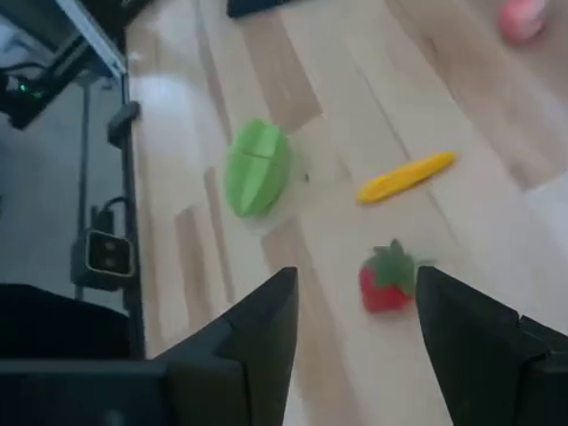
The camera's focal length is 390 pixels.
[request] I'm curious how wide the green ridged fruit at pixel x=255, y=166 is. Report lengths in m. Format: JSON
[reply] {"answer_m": 0.050}
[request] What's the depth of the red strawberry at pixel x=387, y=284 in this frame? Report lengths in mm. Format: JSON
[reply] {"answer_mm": 212}
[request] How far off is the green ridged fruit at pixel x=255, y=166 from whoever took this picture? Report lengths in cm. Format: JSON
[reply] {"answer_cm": 29.2}
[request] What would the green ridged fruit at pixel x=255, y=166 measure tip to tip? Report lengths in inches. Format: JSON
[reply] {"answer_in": 3.0}
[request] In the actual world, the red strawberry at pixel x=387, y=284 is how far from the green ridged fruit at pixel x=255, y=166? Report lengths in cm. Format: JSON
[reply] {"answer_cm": 14.0}
